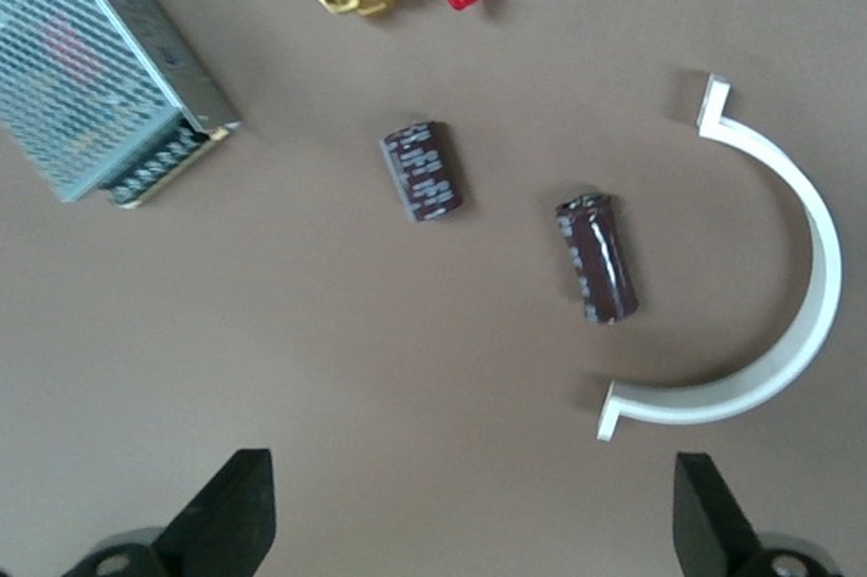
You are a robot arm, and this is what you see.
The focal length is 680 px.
**Which vertical edge of the frame is the closest one to the electrolytic capacitor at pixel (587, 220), right or left?**
right

**Would the electrolytic capacitor be on the right or left hand side of a person looking over the camera's shoulder?**
right

**If the white curved bracket swapped spots with whatever lies at the centre of the frame, would the centre item head left or right?**
right

